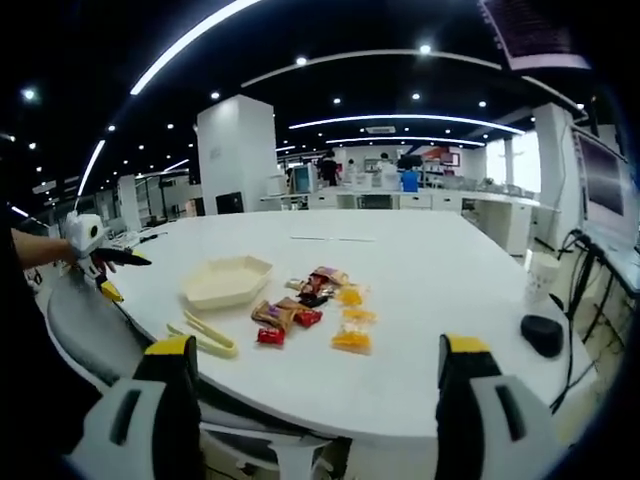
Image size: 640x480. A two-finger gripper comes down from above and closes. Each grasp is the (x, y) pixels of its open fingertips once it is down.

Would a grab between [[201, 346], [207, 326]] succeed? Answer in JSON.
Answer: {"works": false, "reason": "slips"}

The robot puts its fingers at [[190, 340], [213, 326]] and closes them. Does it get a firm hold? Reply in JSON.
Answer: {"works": true}

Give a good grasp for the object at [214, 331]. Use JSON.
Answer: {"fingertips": [[193, 345], [217, 328]]}

